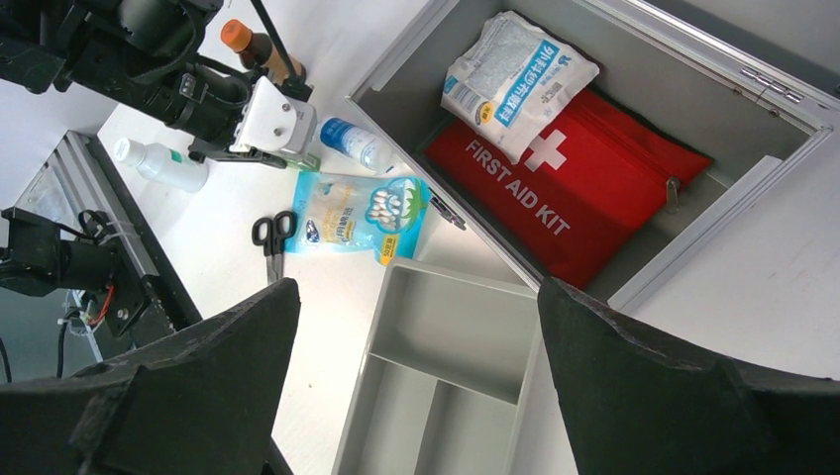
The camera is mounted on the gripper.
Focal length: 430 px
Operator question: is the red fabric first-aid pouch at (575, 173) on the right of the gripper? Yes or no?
yes

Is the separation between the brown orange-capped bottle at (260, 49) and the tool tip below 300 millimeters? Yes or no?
no

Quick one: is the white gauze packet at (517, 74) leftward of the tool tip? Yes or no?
no

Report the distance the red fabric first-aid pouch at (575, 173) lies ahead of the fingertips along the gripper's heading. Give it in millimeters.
159 millimeters

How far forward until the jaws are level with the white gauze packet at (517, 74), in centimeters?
23.1 centimeters

